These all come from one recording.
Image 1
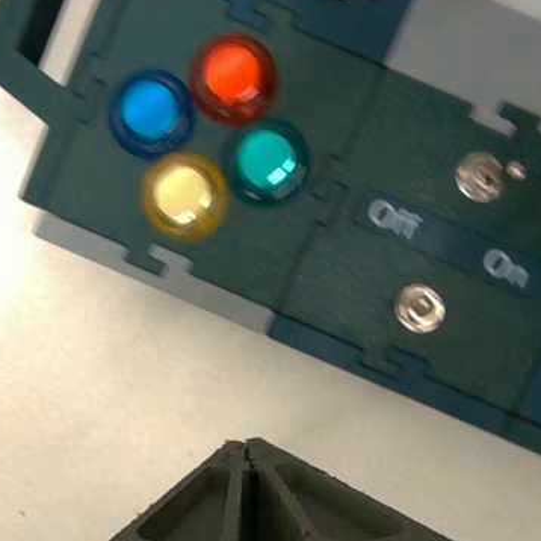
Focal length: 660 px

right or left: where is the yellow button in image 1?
left
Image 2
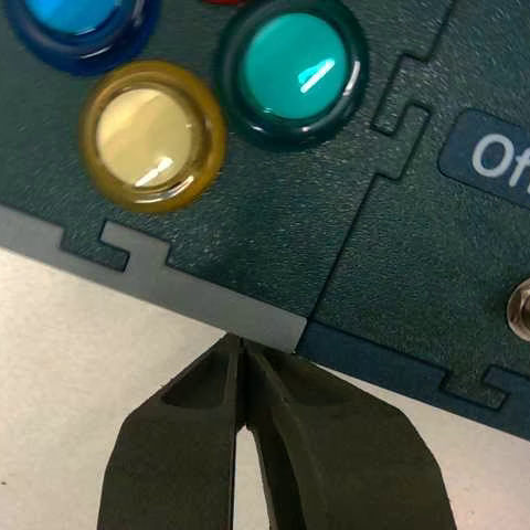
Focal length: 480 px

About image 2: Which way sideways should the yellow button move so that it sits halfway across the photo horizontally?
right
